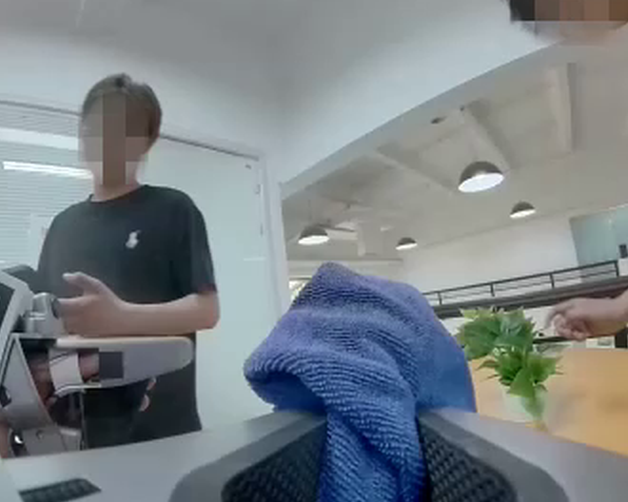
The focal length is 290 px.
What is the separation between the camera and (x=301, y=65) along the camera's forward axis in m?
2.48

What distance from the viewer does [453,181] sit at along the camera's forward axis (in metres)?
5.93

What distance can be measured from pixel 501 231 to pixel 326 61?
19.328 ft

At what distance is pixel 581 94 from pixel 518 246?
3.68 m

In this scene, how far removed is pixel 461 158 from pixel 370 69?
4037 mm

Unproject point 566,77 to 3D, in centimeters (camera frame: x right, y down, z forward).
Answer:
(327.5, -247.6, 262.6)

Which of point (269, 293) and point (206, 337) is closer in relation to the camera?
point (206, 337)

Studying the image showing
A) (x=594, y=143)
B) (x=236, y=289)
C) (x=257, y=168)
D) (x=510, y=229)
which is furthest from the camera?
(x=510, y=229)

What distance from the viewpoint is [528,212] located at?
4.52m

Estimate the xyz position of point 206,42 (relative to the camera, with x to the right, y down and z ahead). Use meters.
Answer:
(-1.014, -1.818, 2.245)

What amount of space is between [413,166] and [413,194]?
5.008 ft

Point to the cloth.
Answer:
(358, 354)

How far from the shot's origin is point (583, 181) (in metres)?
4.46

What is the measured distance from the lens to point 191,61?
2.14 m

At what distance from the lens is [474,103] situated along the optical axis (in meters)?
3.62

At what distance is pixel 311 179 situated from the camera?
2.44 m

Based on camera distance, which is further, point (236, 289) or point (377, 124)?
point (236, 289)

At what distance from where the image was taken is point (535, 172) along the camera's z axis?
5.18m
